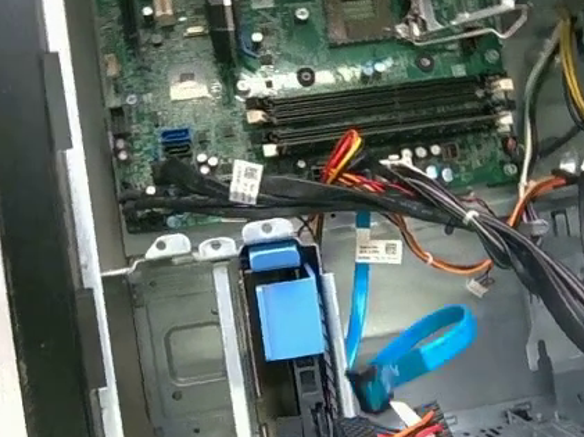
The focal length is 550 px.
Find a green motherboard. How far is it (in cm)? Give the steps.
Location: (258, 76)
Opposite edges: (100, 40), (498, 40)
Size in the image = 498 - 100 = 398 px
Actual size ≈ 24.3 cm
Distance from the camera = focal length × actual size / size in the image = 550 × 24.3 / 398 = 33.6 cm
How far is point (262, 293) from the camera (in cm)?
18.6
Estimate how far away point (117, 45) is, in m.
0.326
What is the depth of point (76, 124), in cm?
17.7
